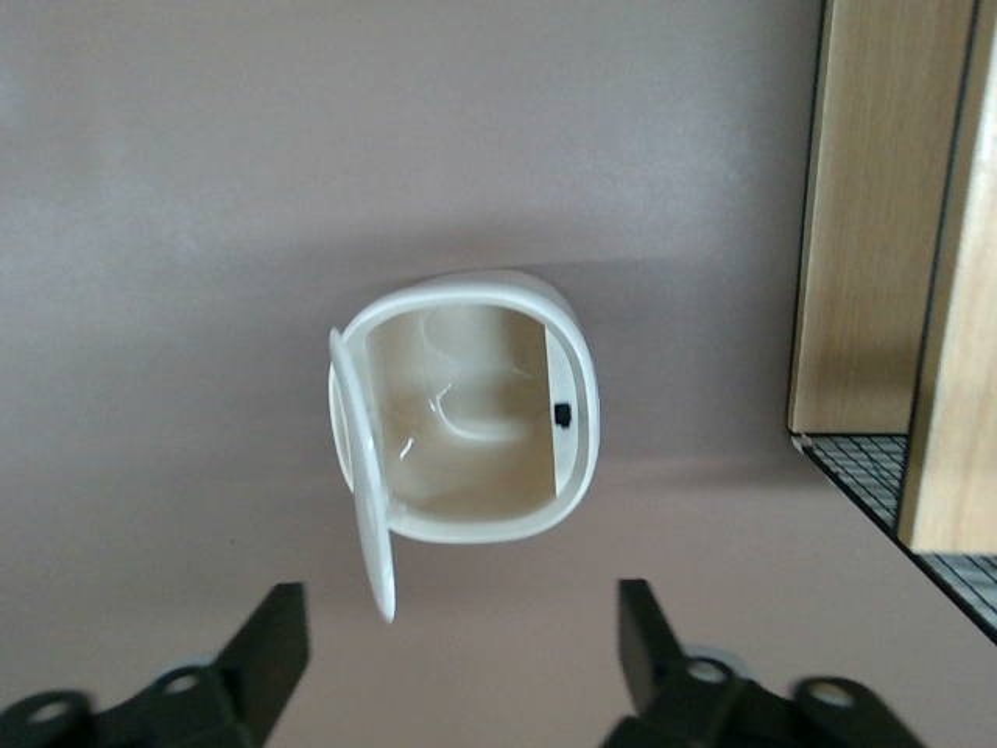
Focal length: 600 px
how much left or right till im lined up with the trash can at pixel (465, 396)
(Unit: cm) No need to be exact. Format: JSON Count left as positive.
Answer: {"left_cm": 2}
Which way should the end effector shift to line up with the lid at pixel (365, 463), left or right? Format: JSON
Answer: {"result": "left"}
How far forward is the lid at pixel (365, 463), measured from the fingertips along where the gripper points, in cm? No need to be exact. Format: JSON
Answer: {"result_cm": 12}
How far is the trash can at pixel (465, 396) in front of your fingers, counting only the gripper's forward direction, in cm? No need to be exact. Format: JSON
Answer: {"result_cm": 27}
